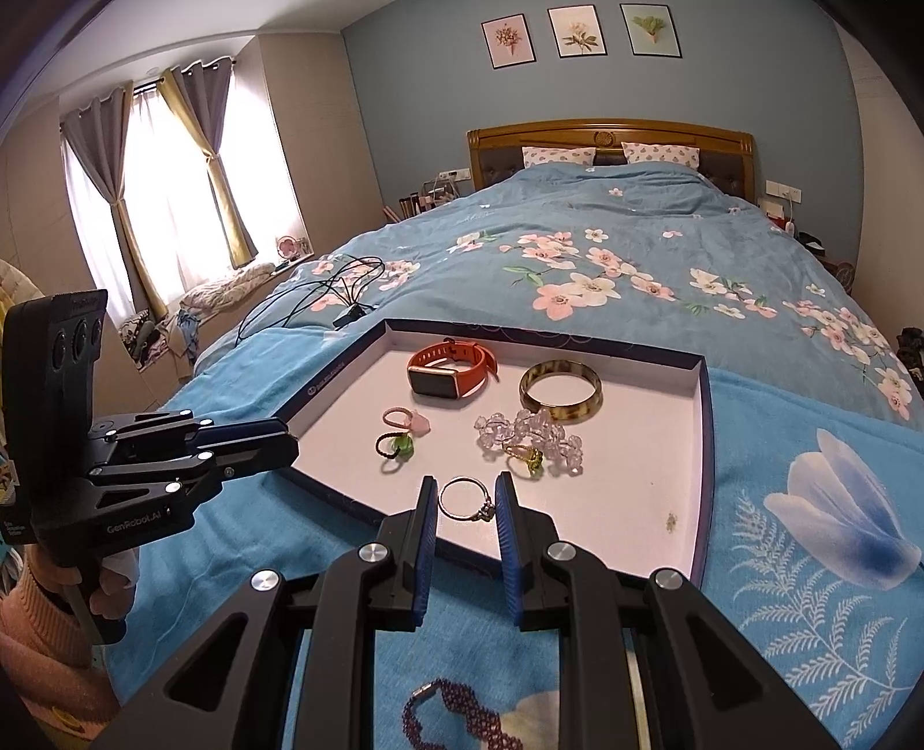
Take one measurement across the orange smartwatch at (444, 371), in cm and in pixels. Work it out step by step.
Physical size ≈ 7.1 cm
Edge pixels: (410, 386), (491, 352)
Size in pixels = √((491 − 410)² + (386 − 352)²) = 88 px
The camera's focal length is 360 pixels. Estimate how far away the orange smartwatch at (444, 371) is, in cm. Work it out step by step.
Depth = focal length × physical size / size in pixels = 360 × 7.1 / 88 = 29.0 cm
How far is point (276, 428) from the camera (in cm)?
17.7
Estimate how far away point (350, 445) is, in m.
0.26
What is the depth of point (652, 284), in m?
0.55
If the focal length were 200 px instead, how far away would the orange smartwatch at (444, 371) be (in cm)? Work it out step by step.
Depth = focal length × physical size / size in pixels = 200 × 7.1 / 88 = 16.1 cm
